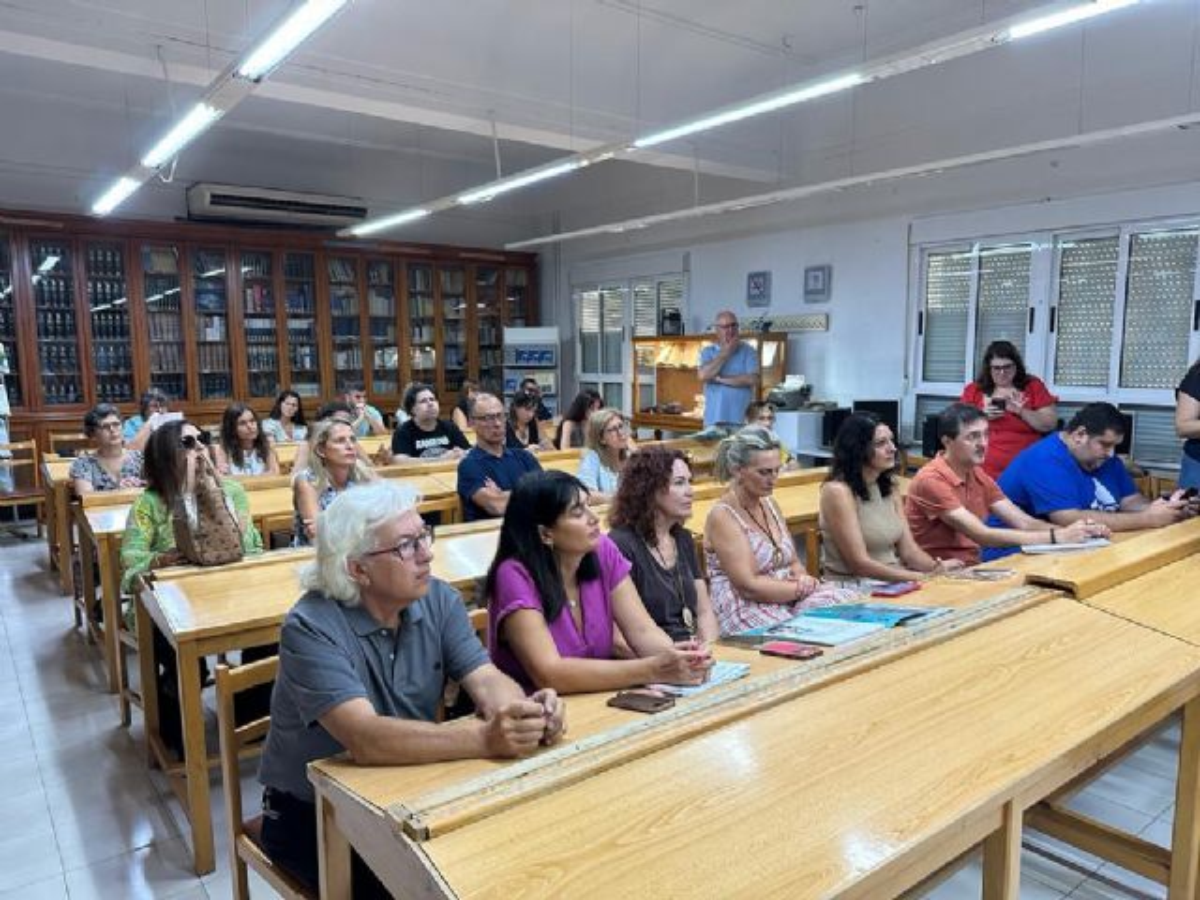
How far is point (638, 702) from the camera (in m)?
1.628
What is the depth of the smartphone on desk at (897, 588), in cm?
239.6
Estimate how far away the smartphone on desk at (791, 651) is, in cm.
185.6
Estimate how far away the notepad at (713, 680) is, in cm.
172.4
